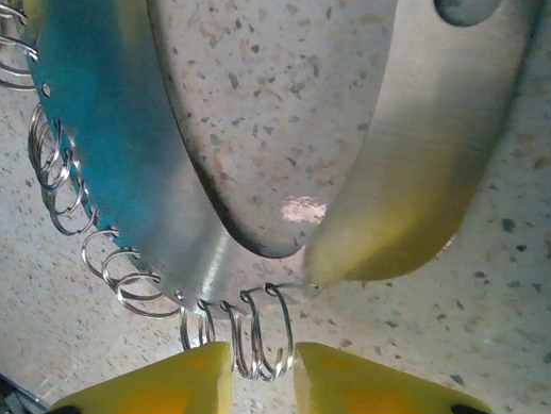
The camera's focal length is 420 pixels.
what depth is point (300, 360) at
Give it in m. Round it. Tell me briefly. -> Estimated at 0.08 metres.
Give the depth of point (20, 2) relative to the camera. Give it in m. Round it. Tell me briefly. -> Roughly 0.11 metres.
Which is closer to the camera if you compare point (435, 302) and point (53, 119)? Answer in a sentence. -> Point (435, 302) is closest.
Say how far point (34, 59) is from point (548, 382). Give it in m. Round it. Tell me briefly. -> Estimated: 0.15 metres.
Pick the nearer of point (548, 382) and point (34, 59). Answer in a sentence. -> I'd say point (548, 382).
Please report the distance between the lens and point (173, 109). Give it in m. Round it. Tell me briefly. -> 0.10 metres, roughly.
